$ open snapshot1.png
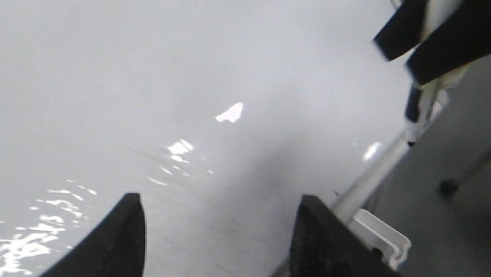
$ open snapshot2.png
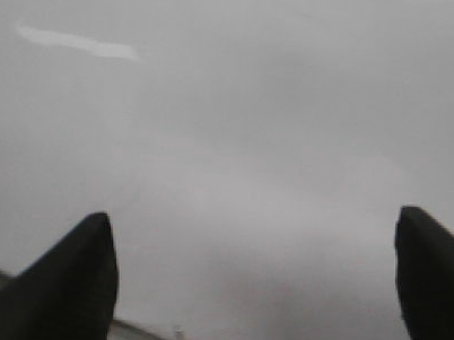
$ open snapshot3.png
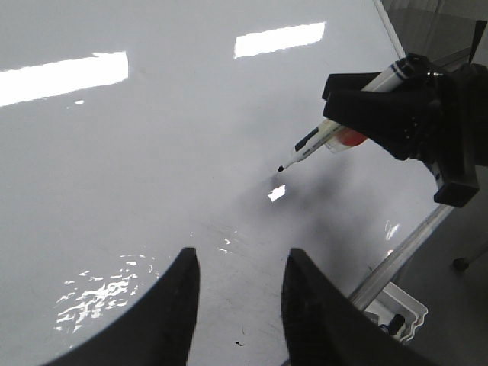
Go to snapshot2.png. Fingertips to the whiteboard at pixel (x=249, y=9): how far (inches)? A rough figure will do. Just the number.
5

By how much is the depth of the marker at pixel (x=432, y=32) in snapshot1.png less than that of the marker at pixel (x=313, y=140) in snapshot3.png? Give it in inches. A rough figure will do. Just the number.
4

